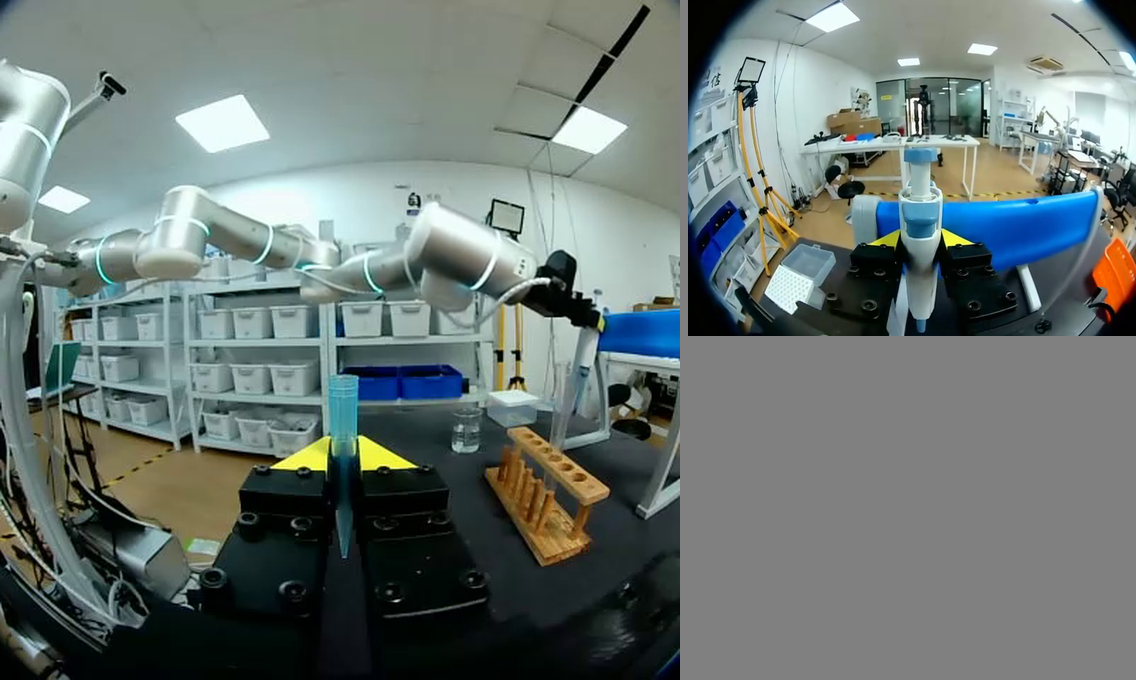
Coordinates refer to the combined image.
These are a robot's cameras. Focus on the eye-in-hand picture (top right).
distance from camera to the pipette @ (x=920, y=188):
9.4 cm
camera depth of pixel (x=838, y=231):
141.4 cm
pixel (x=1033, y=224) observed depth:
9.3 cm
